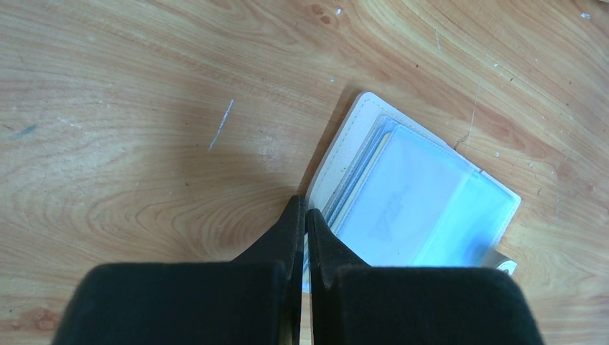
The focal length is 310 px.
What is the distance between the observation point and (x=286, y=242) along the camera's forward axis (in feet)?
0.320

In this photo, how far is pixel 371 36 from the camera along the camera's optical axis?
5.59 inches

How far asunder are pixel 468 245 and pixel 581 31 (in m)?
0.157

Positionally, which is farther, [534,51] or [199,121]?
[534,51]

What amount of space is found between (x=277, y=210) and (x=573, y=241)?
28.5 cm

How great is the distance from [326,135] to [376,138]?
0.024 m

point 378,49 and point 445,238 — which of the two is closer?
point 378,49

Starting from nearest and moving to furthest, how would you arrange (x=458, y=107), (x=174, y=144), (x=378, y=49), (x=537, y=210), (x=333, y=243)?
(x=333, y=243), (x=174, y=144), (x=378, y=49), (x=458, y=107), (x=537, y=210)

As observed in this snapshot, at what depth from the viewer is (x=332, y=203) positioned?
152 millimetres

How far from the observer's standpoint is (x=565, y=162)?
0.234m

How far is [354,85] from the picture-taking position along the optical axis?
0.478 feet

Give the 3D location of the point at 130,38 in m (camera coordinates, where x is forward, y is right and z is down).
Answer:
(0.107, -0.063, -0.048)

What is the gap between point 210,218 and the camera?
0.448 ft

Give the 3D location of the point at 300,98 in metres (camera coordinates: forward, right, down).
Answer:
(0.137, -0.004, -0.034)

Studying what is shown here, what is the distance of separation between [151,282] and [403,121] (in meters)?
0.146

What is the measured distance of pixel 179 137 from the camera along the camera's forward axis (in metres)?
0.122

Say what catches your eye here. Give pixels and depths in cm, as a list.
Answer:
- card holder (424, 194): 16.7 cm

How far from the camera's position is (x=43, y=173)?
0.108 metres
